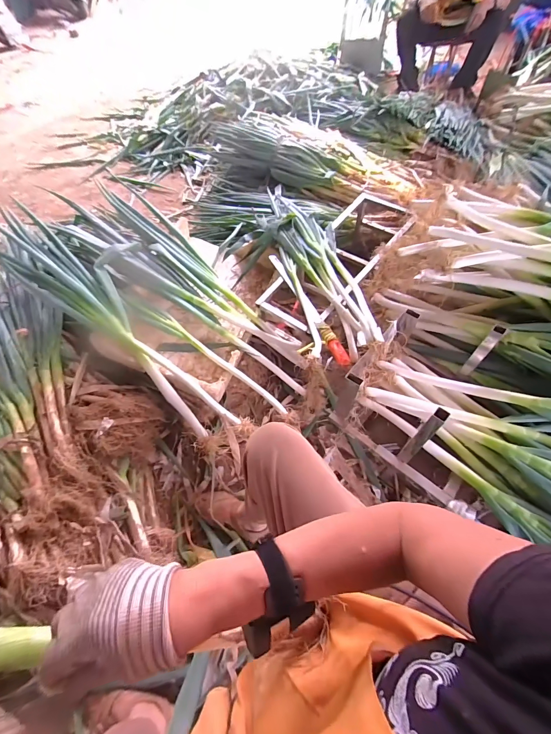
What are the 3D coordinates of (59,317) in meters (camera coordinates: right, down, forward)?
(-0.656, -0.151, 0.987)

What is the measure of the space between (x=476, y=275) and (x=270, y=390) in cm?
65.0

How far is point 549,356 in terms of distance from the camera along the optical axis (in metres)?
0.677

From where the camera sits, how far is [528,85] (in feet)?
4.249

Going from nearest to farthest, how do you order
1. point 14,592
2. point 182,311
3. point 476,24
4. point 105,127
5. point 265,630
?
point 265,630
point 14,592
point 182,311
point 476,24
point 105,127

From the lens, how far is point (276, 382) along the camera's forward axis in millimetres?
1065

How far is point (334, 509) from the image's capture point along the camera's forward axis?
46.4cm

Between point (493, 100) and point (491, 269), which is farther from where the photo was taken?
point (493, 100)

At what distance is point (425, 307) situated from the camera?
900mm

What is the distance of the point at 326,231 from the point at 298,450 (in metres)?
0.761

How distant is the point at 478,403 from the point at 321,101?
4.996 ft

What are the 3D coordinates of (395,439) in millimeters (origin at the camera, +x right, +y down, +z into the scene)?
(344, 210, 936)

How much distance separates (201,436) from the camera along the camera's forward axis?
0.874m

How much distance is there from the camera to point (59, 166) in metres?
1.902

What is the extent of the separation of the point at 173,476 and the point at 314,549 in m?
0.756

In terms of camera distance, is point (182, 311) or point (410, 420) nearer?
point (410, 420)

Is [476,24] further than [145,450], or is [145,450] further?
[476,24]

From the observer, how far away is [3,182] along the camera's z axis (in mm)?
1864

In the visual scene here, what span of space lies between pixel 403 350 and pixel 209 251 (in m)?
0.716

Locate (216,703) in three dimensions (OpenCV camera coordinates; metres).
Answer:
(-0.082, 0.471, 0.454)

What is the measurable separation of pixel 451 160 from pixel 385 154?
270 mm

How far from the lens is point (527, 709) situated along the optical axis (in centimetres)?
15.7

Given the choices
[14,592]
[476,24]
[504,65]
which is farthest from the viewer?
[504,65]
